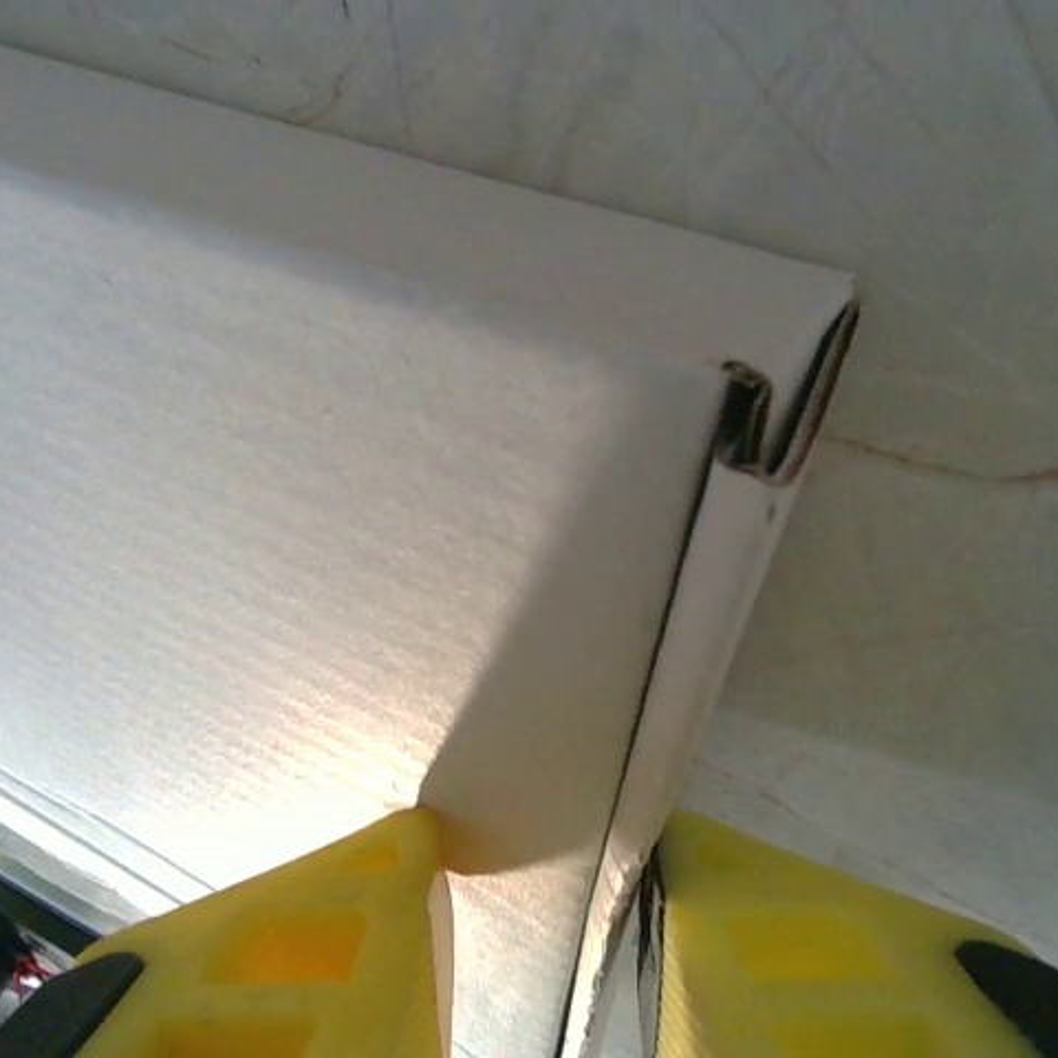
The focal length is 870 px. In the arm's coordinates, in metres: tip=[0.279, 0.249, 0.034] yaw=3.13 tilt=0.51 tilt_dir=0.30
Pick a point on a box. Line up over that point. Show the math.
Box: at (309, 483)
Going straight down, the gripper lands at: (545, 858)
Gap right in the image ≈ -0.023 m
Gap up in the image ≈ 0.041 m
Image right, in the arm's axes = (cos(yaw), sin(yaw)) = (cos(3.13), sin(3.13)) = (-1.000, 0.012)
Image up, in the arm's axes = (-sin(yaw), cos(yaw)) = (-0.012, -1.000)
Move = gap right * image right + gap up * image up = -0.023 * (-1.000, 0.012) + 0.041 * (-0.012, -1.000) = (0.023, -0.041) m
Target = tip + move = (0.279, 0.249) + (0.023, -0.041) = (0.302, 0.208) m
Length of the move = sqrt(0.023^2 + (-0.041)^2) = 0.047 m
Lined up before the move (within 0.02 m)? 0.047 >= 0.02, so no
